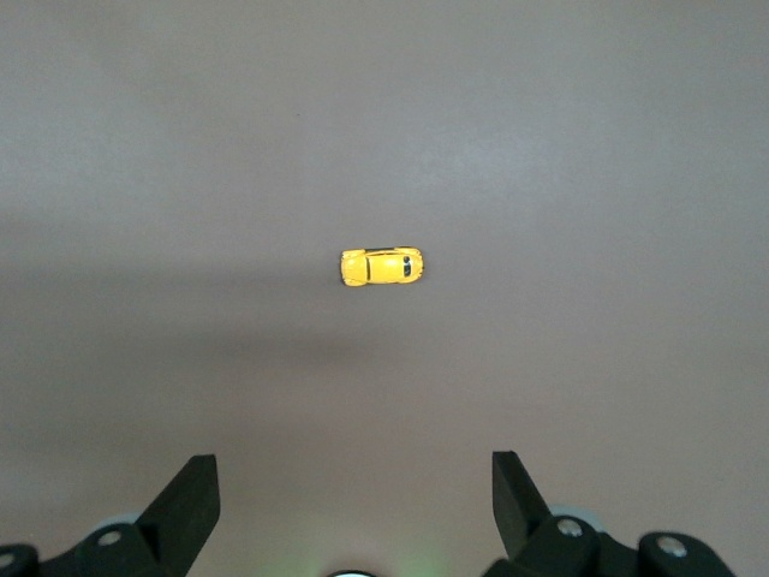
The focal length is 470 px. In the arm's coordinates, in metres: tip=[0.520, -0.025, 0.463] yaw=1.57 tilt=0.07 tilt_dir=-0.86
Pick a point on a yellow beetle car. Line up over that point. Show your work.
Yellow beetle car: pixel (399, 265)
Where the gripper would land: (393, 282)
Error right in the image: about 0.008 m
Error up in the image: about 0.023 m
Image right, in the arm's axes = (cos(yaw), sin(yaw)) = (cos(1.57), sin(1.57)) = (0.001, 1.000)
Image up, in the arm's axes = (-sin(yaw), cos(yaw)) = (-1.000, 0.001)
Move = error right * image right + error up * image up = 0.008 * (0.001, 1.000) + 0.023 * (-1.000, 0.001) = (-0.023, 0.008) m
Target = tip + move = (0.520, -0.025) + (-0.023, 0.008) = (0.497, -0.017) m
Distance to move = sqrt((-0.023)^2 + 0.008^2) = 0.024 m
Lined up to begin with (within 0.02 m)? 0.024 >= 0.02, so no
